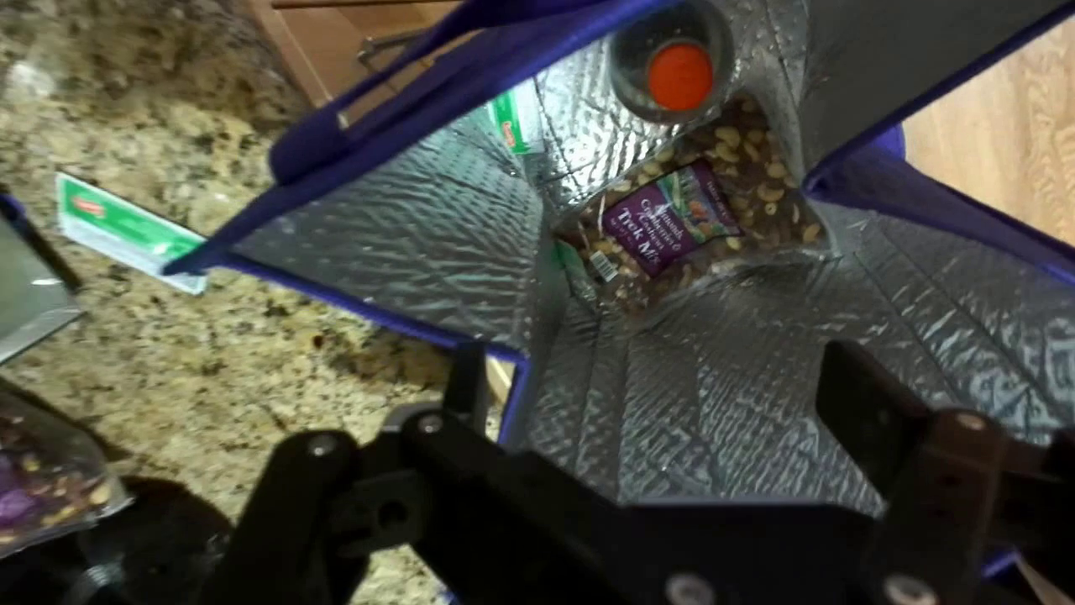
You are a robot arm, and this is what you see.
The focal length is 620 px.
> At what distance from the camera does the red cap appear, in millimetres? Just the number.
479
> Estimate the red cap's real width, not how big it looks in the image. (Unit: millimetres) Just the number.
49
